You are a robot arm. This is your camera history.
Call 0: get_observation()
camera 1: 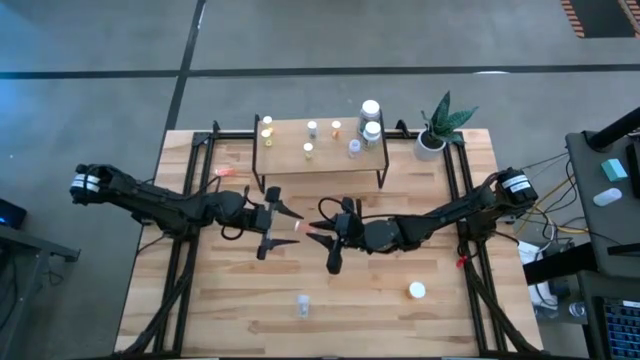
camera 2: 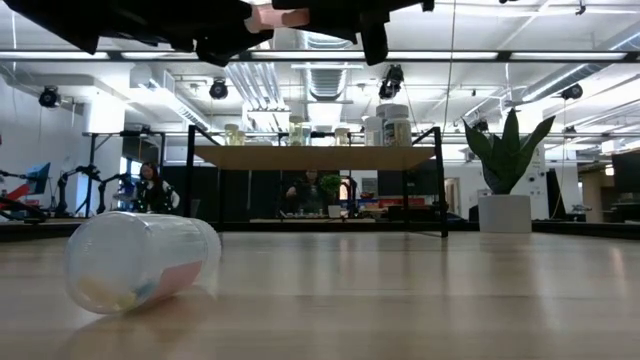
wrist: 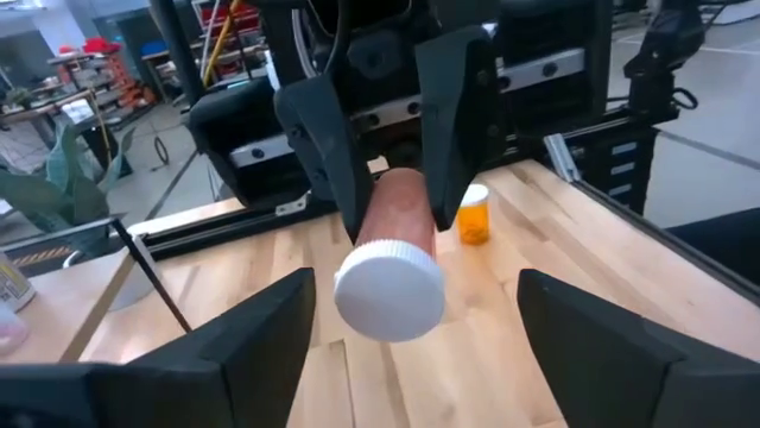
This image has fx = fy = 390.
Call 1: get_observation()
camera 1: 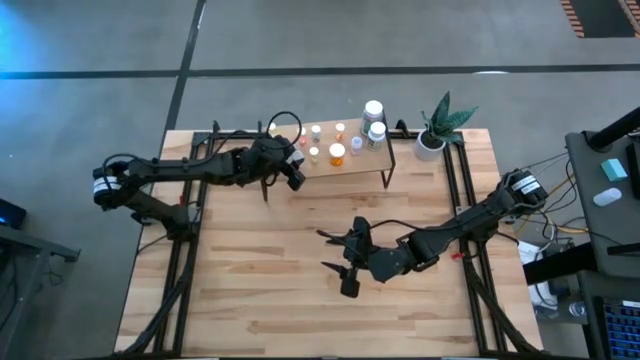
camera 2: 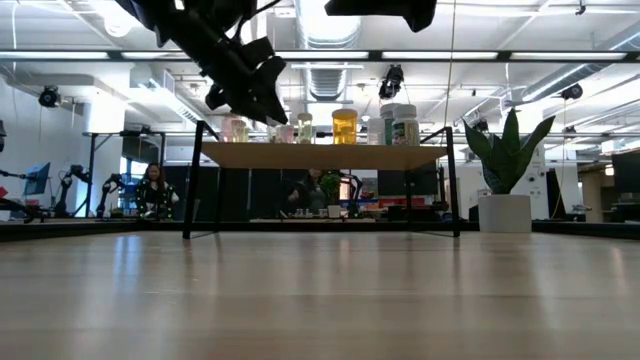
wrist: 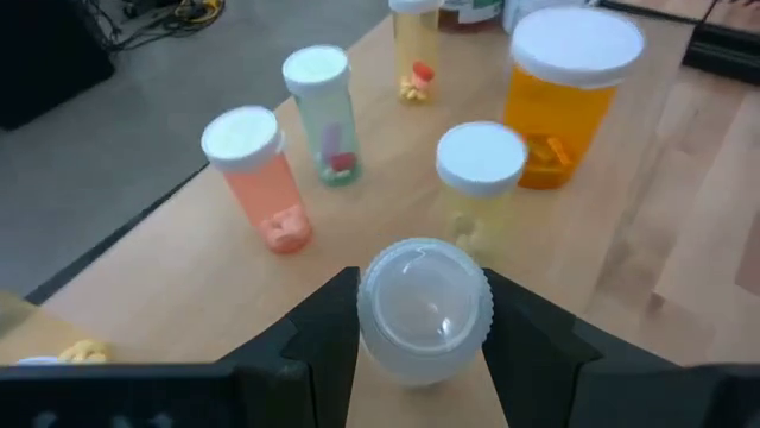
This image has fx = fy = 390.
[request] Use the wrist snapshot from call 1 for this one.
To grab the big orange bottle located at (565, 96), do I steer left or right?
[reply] Right.
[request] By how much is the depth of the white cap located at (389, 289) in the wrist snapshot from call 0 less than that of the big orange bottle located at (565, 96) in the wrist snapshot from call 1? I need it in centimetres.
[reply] 5.8 cm.
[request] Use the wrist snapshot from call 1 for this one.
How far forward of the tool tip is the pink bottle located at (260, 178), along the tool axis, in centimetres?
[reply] Around 4.0 cm.
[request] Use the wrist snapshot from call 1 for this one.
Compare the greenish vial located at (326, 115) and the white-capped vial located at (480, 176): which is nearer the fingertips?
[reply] The white-capped vial.
